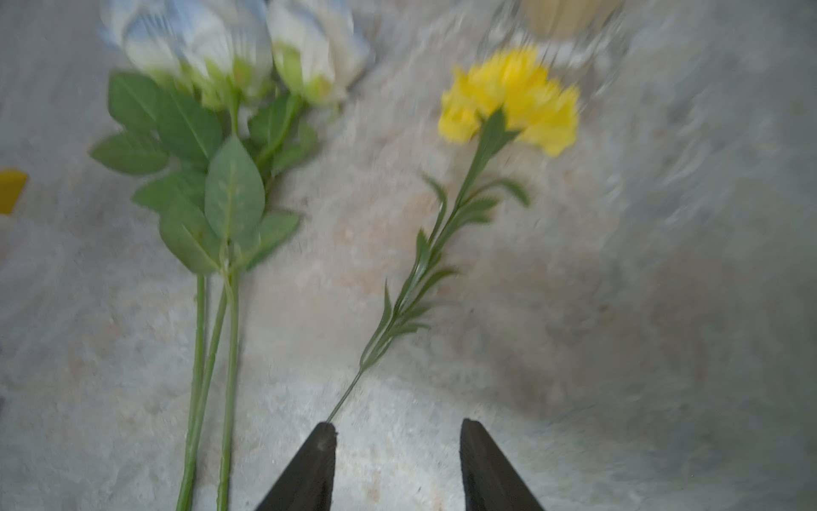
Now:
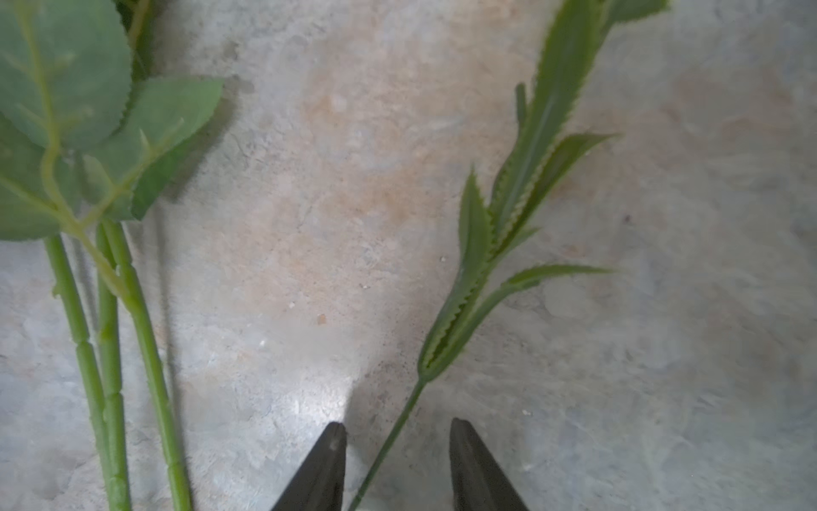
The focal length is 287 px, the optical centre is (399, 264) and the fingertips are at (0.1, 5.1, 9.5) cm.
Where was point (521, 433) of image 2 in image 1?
[411, 413]
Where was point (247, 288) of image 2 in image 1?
[288, 314]
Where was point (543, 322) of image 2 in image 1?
[428, 355]
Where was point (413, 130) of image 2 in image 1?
[381, 252]
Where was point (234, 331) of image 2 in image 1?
[276, 334]
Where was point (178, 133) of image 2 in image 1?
[274, 236]
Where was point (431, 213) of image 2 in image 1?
[382, 292]
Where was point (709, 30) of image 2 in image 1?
[512, 233]
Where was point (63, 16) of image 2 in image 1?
[244, 191]
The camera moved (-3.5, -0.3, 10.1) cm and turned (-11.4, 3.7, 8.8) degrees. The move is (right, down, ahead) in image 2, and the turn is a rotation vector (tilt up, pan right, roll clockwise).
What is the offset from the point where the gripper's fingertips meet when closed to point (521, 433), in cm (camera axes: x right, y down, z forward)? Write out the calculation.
In image 1: (411, 413)
Lens distortion: small
Corrected for the turn = (411, 413) rotated by (11.4, -3.7, -8.8) degrees = (409, 345)
Disparity in x = 409 − 521 = -112 px
Pixels from centre = 409 − 399 = 10 px
Depth = (focal length × move right − pixels from centre × move ahead) / disparity = (287 × (-3.5) − 10 × 10.1) / (-112) = (-1004.5 − 101) / (-112) = -1105.5 / (-112) = 9.9 cm
Right of the camera ≈ 4.2 cm
Down from the camera ≈ 5.4 cm
From the fingertips = (right, down, depth) − fingertips = (4.2, 5.4, 9.9) − (0.1, 5.1, 9.5) = (4.1, 0.3, 0.4) cm
Would closing now pinch that exact spot? maybe
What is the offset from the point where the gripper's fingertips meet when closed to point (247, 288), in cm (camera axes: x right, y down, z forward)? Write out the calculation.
In image 1: (288, 314)
Lens distortion: small
Corrected for the turn = (288, 314) rotated by (11.4, -3.7, -8.8) degrees = (273, 275)
Disparity in x = 273 − 247 = 26 px
Pixels from centre = 273 − 399 = -126 px
Depth = (focal length × move right − pixels from centre × move ahead) / disparity = (287 × (-3.5) − (-126) × 10.1) / 26 = (-1004.5 − (-1272.6)) / 26 = 268.1 / 26 = 10.3 cm
Right of the camera = (x − centre x) × depth / focal length = (247 − 399) × 10.3 / 287 = -5.5 cm
Down from the camera = (y − centre y) × depth / focal length = (288 − 264) × 10.3 / 287 = 0.9 cm
From the fingertips = (right, down, depth) − fingertips = (-5.5, 0.9, 10.3) − (0.1, 5.1, 9.5) = (-5.6, -4.2, 0.8) cm
Would closing now pinch that exact spot? no
